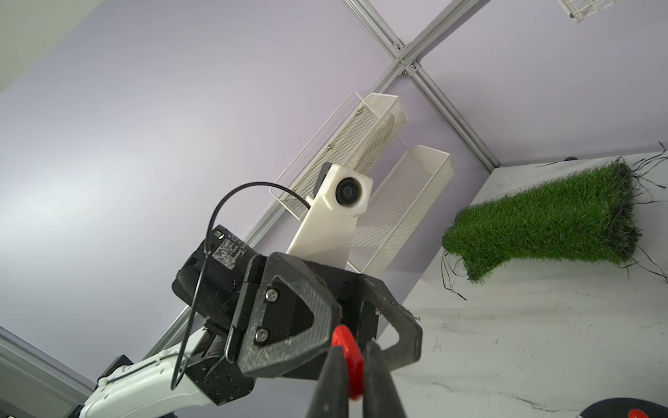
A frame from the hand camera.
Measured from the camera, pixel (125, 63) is 635 mm away.
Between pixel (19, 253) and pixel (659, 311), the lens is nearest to pixel (659, 311).
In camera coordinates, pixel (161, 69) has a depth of 648 mm.
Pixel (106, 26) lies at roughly 623 mm from the camera.
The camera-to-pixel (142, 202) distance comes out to 662 mm.
